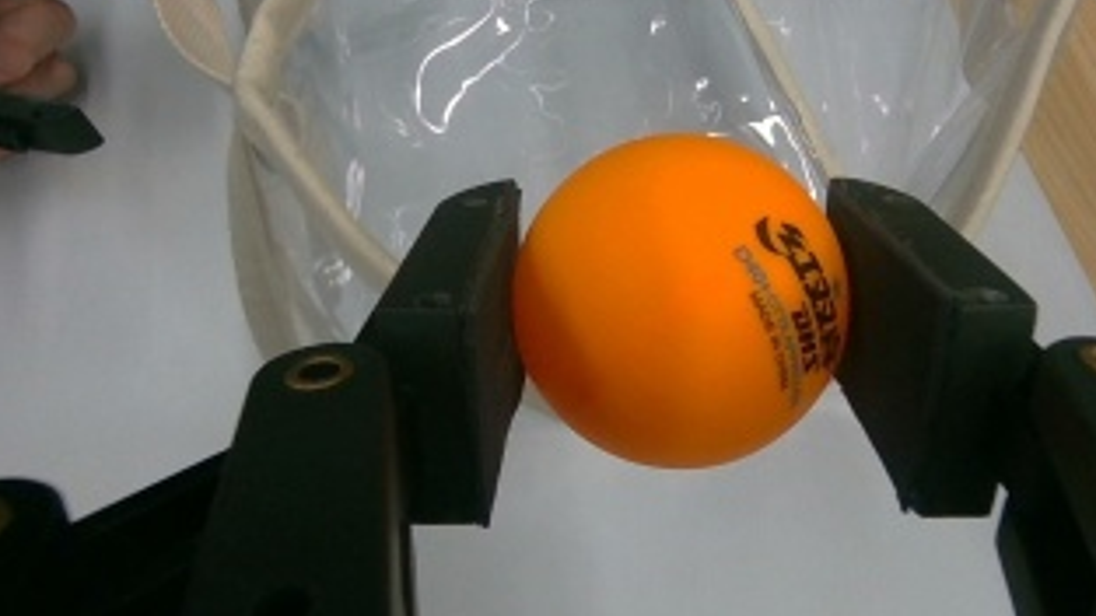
Of the bag at (523, 1) and the orange ball at (677, 285), the one farther from the camera is the bag.
Edge to edge, the orange ball at (677, 285) spans 4.0 centimetres.
distance from the bag at (523, 1) to the orange ball at (677, 285) is roughly 33.9 centimetres
